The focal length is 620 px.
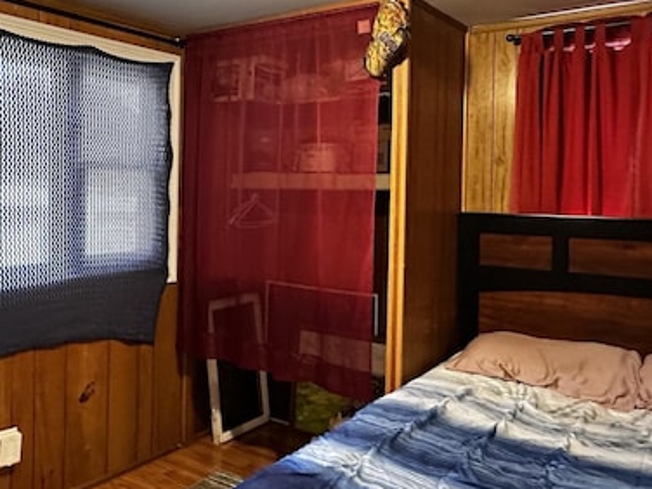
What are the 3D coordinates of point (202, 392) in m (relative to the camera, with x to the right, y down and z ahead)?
(-0.75, 0.88, 3.76)

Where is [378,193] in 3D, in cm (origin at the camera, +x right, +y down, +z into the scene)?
(25, -25, 298)

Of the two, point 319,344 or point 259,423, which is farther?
point 259,423

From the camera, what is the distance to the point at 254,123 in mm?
3122

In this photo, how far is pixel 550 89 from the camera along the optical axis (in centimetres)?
299

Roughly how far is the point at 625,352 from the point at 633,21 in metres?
1.45

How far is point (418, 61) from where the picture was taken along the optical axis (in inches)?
110

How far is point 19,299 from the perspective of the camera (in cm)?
262

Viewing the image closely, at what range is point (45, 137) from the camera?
2.65 m

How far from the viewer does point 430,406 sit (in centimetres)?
249

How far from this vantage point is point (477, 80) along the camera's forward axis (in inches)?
128

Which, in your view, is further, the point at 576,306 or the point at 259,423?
the point at 259,423

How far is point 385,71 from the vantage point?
8.75ft

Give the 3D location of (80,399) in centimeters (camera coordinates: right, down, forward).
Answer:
(-119, 75, 299)

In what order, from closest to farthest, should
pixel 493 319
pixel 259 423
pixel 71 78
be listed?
1. pixel 71 78
2. pixel 493 319
3. pixel 259 423

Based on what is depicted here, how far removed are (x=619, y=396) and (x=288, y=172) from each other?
170cm

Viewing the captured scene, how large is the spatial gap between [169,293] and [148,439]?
786 millimetres

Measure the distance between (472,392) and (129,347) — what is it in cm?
172

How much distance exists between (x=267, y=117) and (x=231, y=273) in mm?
846

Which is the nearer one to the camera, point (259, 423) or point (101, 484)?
point (101, 484)

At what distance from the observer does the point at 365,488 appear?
182cm

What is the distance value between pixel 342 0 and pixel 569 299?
1765 millimetres

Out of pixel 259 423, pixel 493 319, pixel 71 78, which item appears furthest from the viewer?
pixel 259 423
